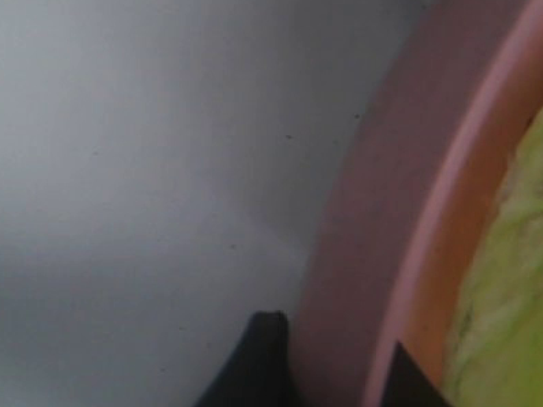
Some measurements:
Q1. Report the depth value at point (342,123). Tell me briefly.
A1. The camera is 0.274 m from point (342,123).

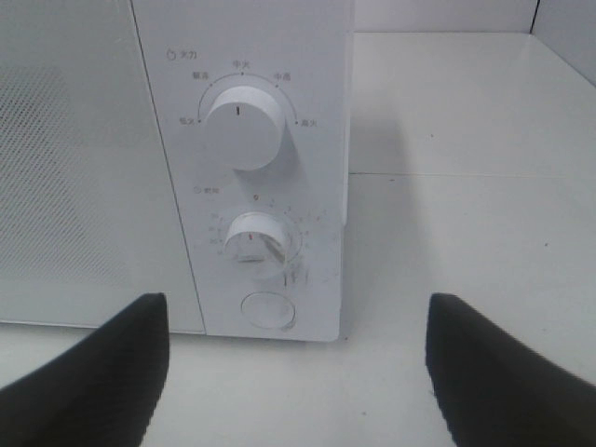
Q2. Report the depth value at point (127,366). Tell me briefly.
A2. The camera is 0.092 m from point (127,366).

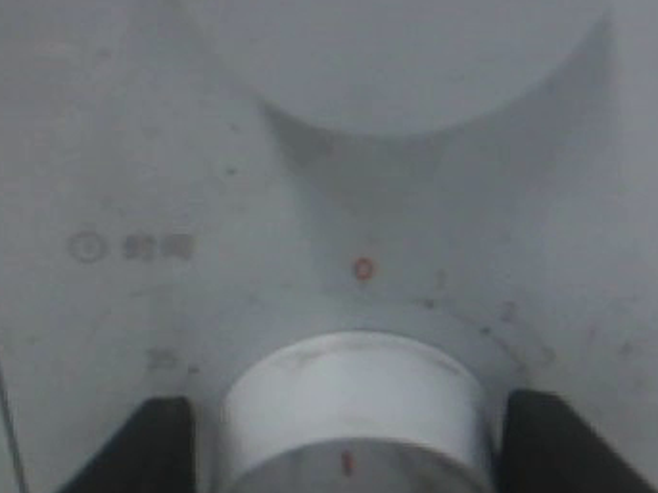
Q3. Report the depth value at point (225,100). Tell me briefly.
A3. The camera is 0.101 m from point (225,100).

